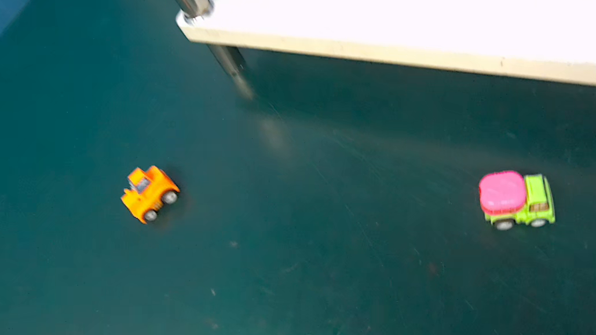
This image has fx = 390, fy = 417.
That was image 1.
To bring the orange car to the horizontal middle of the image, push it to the right.
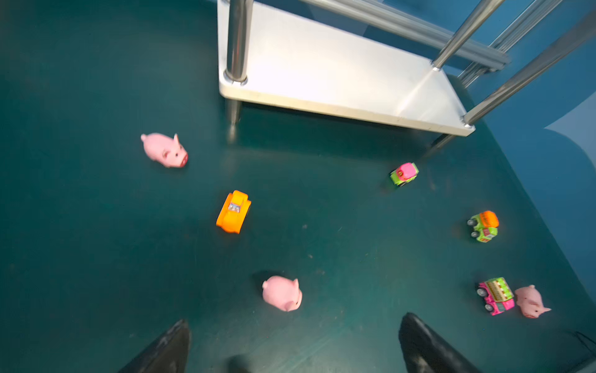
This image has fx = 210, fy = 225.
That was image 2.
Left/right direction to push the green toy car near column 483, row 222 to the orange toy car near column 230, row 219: left.
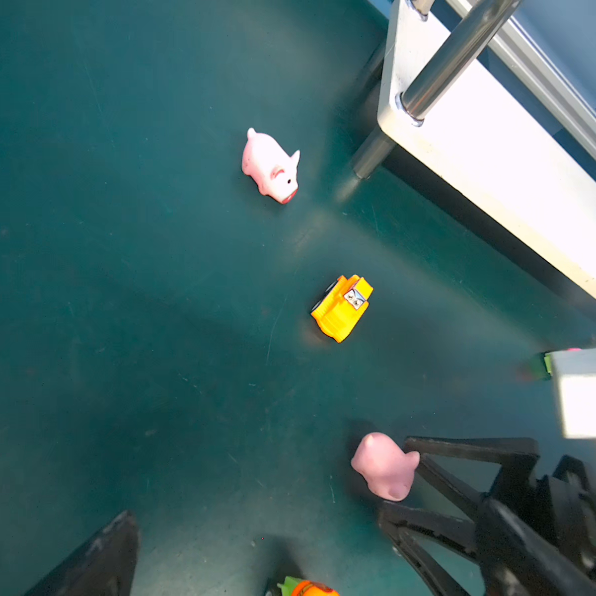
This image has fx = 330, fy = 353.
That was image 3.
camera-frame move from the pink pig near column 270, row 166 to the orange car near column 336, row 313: 1.8 inches to the right, 3.8 inches down and 0.3 inches back
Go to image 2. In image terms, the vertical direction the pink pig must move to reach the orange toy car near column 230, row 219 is down.
